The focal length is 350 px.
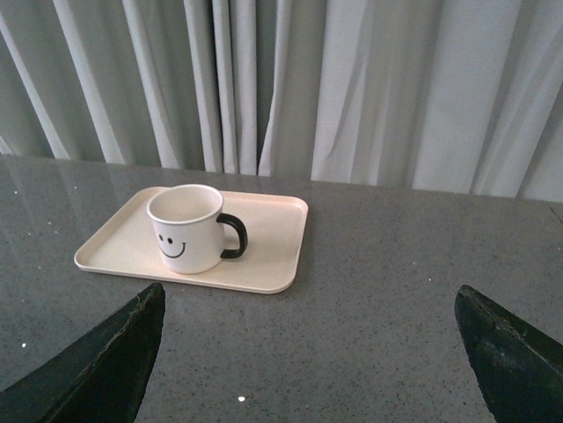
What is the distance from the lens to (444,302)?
416 mm

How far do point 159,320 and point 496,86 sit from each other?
1.914 feet

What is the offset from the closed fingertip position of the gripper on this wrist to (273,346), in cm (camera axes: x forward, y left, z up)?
(26.6, 1.7, -11.5)

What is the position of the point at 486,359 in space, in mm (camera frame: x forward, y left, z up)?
(86, -51, -36)

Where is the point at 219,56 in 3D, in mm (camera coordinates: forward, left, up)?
(585, 105, 266)

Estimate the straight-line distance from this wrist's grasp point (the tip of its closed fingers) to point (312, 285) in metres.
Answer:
0.349

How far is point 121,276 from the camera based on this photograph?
1.513 feet

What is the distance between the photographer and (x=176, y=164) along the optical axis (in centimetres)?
73.8

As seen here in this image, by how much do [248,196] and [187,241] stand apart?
218 mm

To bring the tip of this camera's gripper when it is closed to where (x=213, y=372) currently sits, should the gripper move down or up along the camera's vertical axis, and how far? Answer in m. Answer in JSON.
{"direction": "down", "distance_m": 0.131}

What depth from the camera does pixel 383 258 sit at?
1.595 ft

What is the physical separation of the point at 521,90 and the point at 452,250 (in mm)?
258

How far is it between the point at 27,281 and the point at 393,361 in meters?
0.461

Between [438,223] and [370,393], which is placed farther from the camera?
[438,223]

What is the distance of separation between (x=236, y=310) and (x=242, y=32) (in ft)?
1.403

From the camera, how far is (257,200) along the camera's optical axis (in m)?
0.619

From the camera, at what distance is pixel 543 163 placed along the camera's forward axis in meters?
0.580

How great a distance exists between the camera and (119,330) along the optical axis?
76mm

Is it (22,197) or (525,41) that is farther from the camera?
(22,197)

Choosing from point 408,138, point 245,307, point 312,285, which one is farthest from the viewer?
point 408,138

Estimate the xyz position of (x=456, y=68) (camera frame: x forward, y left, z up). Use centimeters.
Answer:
(51.4, -25.9, 21.8)

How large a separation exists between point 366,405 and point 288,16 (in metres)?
0.519

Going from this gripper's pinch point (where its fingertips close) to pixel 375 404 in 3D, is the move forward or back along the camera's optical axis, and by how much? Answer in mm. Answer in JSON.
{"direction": "forward", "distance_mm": 213}

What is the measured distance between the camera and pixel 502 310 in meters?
0.086

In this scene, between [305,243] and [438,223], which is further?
[438,223]

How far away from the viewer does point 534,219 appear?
1.865ft

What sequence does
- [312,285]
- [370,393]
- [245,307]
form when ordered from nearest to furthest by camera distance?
[370,393], [245,307], [312,285]
